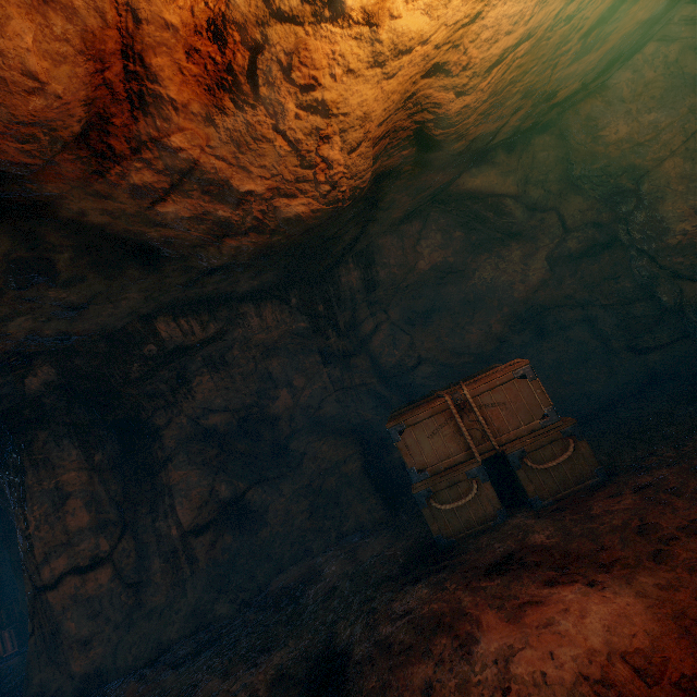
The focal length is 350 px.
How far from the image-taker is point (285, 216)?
423 cm

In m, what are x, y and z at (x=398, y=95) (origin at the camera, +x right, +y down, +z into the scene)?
(0.48, -2.46, 3.39)

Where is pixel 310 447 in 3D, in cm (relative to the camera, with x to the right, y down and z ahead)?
(-86, 225, 796)

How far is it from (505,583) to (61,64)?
510 centimetres

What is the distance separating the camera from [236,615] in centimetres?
550

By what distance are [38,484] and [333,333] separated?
5872mm

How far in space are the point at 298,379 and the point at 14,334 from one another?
524 cm

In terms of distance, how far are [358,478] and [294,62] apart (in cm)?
648

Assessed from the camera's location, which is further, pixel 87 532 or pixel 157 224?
pixel 87 532

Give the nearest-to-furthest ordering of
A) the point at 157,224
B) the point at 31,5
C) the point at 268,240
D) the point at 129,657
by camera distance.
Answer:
the point at 31,5 < the point at 157,224 < the point at 268,240 < the point at 129,657

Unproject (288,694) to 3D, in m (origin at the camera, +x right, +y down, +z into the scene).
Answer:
(-0.56, 3.19, 3.22)

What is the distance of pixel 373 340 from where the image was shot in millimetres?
8867

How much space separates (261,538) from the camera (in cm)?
700

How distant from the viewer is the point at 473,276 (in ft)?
26.6

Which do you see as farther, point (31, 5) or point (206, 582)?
point (206, 582)

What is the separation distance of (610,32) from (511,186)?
253 cm

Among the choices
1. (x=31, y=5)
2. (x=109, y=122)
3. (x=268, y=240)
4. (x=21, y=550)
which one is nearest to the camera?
(x=31, y=5)

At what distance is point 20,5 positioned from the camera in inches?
73.8

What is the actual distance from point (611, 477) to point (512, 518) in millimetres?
1299

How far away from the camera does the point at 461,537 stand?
4457mm

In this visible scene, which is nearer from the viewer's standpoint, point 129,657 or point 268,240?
point 268,240

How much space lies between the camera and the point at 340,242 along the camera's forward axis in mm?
6973

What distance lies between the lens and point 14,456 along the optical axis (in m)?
6.01
